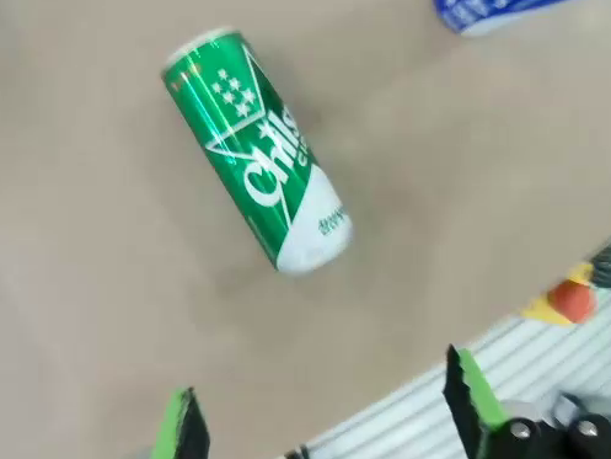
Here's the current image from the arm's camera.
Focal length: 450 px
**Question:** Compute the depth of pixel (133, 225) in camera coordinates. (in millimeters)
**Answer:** 270 mm from the camera.

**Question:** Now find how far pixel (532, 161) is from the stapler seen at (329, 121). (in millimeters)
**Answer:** I can't find the stapler in this picture.

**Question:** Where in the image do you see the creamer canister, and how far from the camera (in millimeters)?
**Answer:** I'd need a view that shows the creamer canister, and this one doesn't.

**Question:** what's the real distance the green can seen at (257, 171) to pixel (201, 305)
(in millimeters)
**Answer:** Somewhere around 108 mm.

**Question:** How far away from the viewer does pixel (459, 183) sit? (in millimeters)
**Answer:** Depth: 290 mm.

